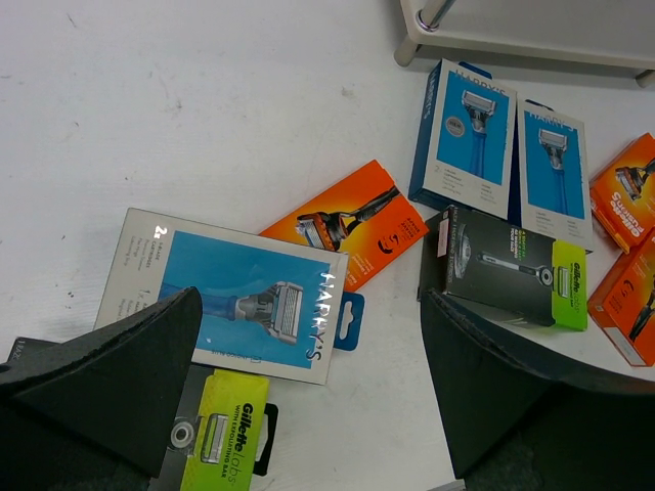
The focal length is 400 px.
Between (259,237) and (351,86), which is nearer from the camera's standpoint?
(259,237)

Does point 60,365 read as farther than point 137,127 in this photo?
No

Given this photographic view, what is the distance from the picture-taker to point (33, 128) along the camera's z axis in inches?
14.32

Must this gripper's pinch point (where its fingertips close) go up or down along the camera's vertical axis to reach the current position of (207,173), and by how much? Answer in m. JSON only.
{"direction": "up", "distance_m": 0.094}

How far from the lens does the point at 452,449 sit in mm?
114

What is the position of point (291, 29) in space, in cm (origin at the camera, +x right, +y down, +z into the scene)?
(-4.1, -26.5, 47.9)

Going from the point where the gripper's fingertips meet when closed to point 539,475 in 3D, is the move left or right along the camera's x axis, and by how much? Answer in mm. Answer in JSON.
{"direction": "right", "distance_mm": 43}

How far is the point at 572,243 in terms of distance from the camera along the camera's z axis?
0.485m

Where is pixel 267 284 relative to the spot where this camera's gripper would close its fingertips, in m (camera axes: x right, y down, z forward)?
(-0.043, 0.012, 0.187)

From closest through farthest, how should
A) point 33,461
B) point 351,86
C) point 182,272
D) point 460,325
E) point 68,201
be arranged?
point 33,461 → point 460,325 → point 182,272 → point 68,201 → point 351,86

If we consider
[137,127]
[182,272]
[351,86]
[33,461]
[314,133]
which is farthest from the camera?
[351,86]

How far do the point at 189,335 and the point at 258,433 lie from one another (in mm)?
206

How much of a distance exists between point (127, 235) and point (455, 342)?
0.952ft

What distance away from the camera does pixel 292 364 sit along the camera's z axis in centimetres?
32.8

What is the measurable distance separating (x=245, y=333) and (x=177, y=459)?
101mm

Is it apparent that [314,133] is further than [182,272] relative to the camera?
Yes

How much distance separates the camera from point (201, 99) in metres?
0.421

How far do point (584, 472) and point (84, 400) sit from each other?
0.289ft

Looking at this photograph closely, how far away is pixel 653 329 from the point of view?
50.1 cm

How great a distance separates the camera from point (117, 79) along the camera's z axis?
0.399 metres

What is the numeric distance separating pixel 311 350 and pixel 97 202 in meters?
0.236

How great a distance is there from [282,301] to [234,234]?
0.225ft

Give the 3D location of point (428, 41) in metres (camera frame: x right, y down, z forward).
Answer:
(0.121, -0.247, 0.471)

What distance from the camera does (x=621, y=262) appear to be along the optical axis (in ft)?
1.744

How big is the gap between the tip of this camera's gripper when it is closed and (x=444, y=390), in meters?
0.056

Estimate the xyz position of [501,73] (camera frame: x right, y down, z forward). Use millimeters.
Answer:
(253, -254, 571)

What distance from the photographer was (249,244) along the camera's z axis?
1.110 ft
